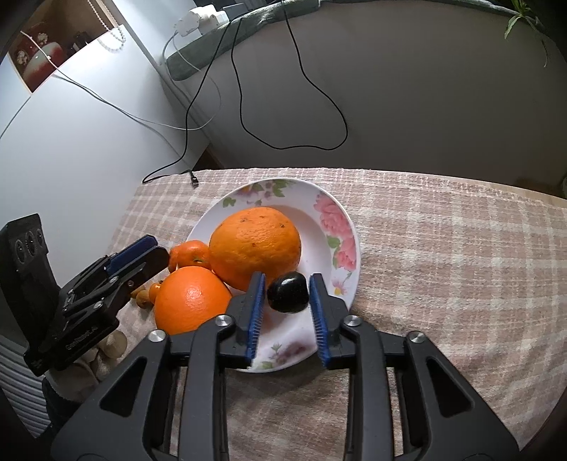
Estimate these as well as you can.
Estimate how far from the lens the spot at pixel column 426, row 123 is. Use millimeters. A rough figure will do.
377
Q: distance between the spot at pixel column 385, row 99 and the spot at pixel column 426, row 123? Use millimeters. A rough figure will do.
114
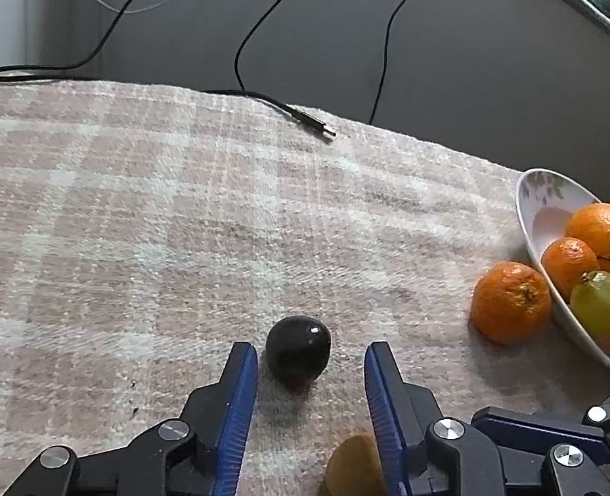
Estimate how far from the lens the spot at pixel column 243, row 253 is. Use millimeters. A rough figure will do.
167
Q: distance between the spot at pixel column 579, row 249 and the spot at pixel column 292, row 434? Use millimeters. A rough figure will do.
175
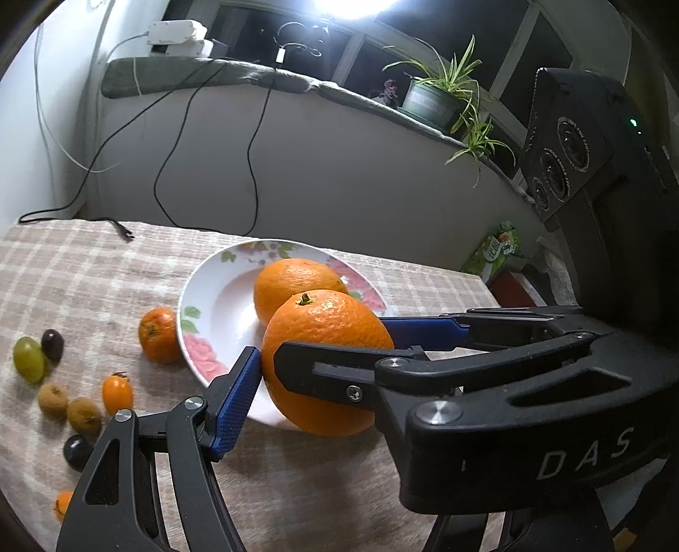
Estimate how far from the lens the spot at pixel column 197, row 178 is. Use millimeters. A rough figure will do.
452
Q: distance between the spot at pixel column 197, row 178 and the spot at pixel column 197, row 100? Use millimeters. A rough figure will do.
165
